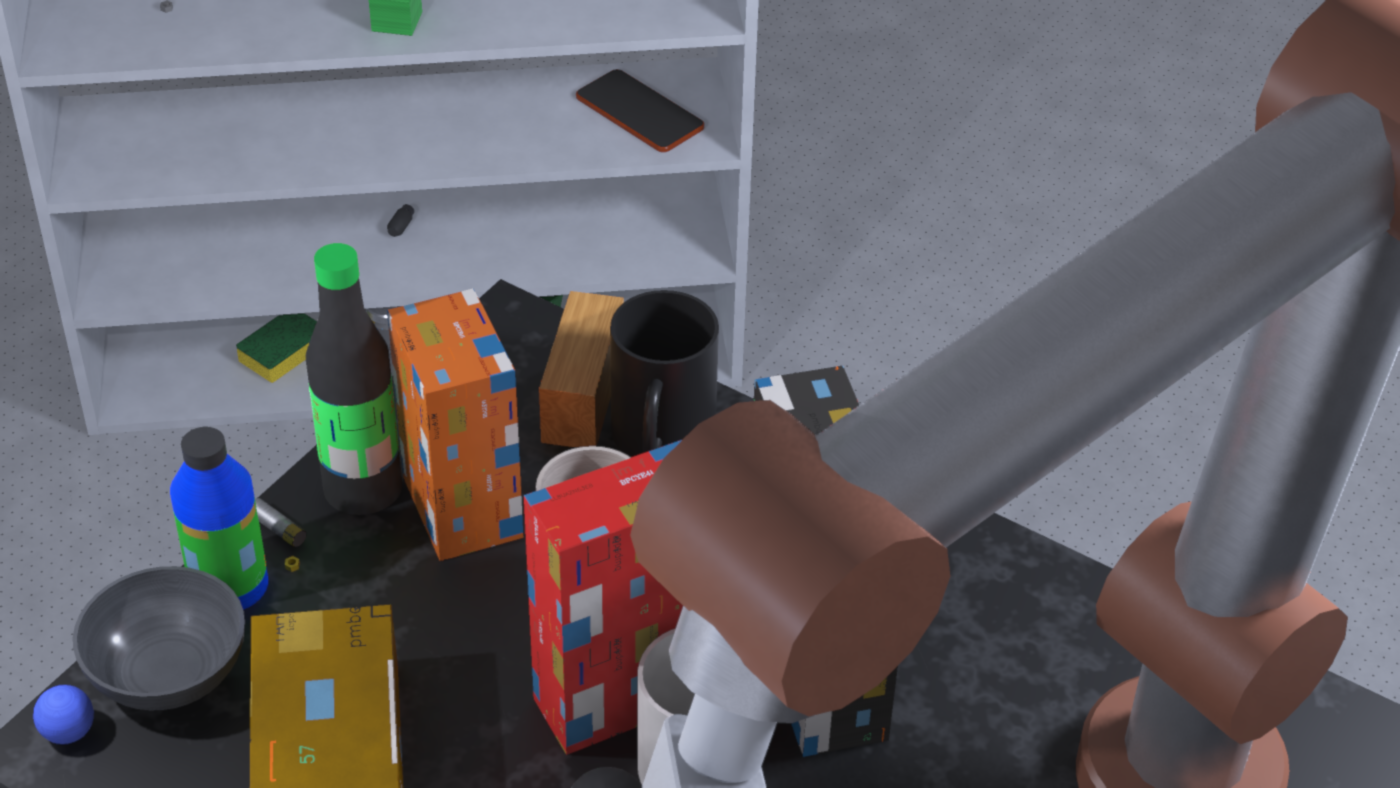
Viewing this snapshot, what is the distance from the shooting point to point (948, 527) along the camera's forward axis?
1.13 m

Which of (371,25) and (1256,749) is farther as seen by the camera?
(371,25)

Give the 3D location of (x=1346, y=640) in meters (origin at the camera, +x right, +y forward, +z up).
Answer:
(0.755, 2.737, -0.288)

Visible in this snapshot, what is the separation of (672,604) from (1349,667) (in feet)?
4.58

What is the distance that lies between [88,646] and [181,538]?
9.8 cm

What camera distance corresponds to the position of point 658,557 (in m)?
1.13

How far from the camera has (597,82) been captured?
285.1 cm

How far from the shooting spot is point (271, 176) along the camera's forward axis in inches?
107.24

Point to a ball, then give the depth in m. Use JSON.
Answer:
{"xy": [63, 714], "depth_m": 1.584}

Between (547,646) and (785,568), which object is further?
(547,646)

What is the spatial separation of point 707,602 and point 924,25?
2600mm

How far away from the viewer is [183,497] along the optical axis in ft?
5.33

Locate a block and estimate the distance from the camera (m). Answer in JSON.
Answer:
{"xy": [578, 372], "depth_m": 1.797}

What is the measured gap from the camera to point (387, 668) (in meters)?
1.58

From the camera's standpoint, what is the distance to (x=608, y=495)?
1.50m

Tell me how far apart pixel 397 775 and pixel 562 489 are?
8.50 inches

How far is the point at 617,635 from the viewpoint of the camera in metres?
1.55

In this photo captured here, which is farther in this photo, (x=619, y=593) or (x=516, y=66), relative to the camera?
(x=516, y=66)

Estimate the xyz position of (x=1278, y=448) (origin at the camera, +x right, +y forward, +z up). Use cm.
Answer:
(33.2, 134.6, -3.1)
